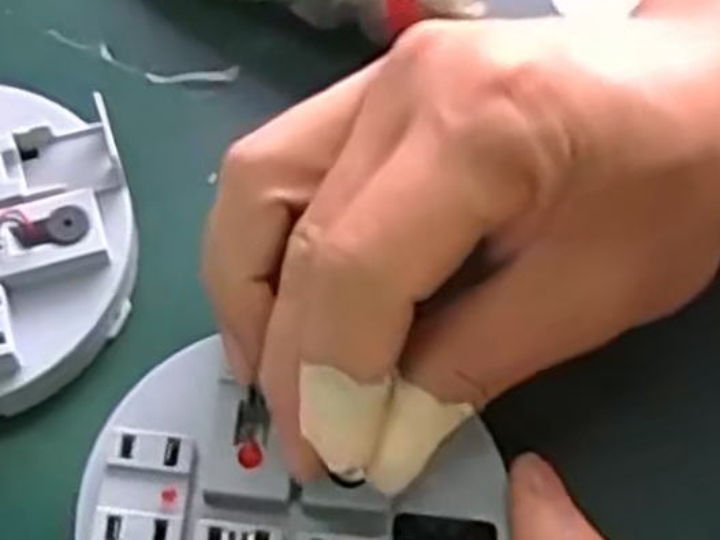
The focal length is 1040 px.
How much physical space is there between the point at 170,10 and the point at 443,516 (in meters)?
0.187

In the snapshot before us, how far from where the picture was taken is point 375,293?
0.203 meters

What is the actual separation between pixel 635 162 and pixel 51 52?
19.2 centimetres

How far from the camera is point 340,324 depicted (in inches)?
8.06

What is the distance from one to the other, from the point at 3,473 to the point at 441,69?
17.3 cm

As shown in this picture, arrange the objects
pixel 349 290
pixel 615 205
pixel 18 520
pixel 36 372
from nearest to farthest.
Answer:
pixel 349 290 < pixel 615 205 < pixel 36 372 < pixel 18 520

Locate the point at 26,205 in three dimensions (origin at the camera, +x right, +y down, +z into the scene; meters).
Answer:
(-0.091, -0.018, 0.275)

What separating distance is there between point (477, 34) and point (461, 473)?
0.342ft

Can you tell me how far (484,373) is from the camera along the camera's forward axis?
0.233 m

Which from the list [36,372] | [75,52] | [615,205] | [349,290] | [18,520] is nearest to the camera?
[349,290]

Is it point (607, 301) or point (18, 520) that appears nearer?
point (607, 301)

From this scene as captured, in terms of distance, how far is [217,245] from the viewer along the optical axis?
0.796ft

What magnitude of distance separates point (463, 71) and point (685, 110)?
0.173 ft

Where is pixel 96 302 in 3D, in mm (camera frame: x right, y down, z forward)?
(-70, 9, 271)

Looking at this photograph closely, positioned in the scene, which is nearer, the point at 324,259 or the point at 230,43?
the point at 324,259

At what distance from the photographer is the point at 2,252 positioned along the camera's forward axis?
0.268 meters

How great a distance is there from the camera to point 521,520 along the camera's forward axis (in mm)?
245

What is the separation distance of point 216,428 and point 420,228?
0.079m

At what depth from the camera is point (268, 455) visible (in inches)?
9.74

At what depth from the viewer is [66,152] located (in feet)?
0.963

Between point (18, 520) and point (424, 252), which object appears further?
point (18, 520)

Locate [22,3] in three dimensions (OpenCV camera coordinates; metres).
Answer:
(-0.110, -0.087, 0.333)

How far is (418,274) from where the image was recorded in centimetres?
20.5
